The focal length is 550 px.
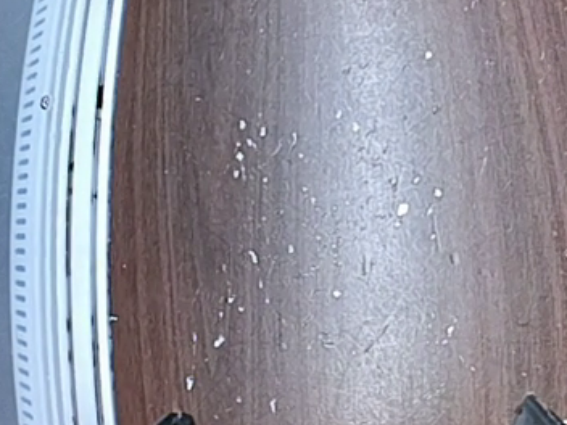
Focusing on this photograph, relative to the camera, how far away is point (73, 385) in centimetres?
33.4

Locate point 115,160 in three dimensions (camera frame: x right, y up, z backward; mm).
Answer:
(-101, 29, -316)

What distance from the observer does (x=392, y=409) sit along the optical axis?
0.673 ft

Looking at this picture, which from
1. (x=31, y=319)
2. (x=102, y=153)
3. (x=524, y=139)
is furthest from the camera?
(x=31, y=319)

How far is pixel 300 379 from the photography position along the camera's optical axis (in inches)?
9.09

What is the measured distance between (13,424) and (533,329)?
394 mm

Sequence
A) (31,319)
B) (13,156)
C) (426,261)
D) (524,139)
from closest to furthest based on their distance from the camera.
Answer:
(524,139)
(426,261)
(31,319)
(13,156)

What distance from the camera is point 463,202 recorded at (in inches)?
7.57

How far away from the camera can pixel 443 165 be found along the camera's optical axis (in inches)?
7.77

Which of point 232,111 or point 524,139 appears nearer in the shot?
point 524,139

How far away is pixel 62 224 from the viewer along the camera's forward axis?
1.138ft

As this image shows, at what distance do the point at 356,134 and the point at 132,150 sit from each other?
145 mm

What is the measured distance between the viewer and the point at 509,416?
177mm

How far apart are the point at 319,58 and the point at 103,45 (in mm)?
173

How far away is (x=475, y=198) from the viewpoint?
0.621 feet

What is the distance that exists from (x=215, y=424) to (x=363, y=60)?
0.187 metres

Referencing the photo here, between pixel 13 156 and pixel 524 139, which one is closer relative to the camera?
pixel 524 139

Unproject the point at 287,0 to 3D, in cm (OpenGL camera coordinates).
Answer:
(0.1, 10.0, -24.6)

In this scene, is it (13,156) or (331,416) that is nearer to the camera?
(331,416)

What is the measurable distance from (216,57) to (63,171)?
0.148m

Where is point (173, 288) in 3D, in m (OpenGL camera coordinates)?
(-0.057, -0.040, -0.280)

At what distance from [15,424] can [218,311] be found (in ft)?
0.832

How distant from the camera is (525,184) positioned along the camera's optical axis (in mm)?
178
